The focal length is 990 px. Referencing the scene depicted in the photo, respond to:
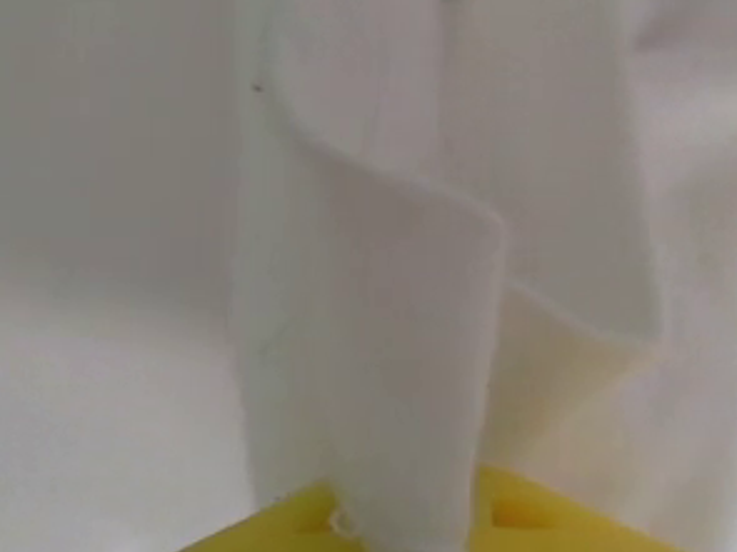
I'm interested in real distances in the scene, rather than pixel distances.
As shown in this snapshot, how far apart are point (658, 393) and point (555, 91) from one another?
0.045 meters

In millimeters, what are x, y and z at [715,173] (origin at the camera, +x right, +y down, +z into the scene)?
(49, -15, 137)

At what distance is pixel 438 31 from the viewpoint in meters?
0.133

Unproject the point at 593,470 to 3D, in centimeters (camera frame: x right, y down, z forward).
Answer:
(3.2, 2.7, 14.1)

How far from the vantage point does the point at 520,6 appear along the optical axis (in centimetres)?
13.3

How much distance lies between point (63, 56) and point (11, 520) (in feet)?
0.228

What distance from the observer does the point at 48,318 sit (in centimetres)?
14.8

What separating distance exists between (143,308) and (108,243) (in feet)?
0.035

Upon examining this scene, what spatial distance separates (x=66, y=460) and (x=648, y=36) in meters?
0.105

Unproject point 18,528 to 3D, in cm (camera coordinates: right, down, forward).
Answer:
(-5.2, 3.7, 15.3)

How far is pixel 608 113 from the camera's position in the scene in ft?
0.443

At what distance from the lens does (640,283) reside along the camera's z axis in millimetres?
138

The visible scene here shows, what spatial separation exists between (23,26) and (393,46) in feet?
0.182

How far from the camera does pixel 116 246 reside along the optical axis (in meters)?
0.146

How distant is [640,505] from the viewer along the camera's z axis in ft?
0.462

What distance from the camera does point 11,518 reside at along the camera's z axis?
0.153 metres

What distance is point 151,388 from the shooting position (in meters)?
0.148

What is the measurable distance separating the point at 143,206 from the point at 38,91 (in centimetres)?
2.3
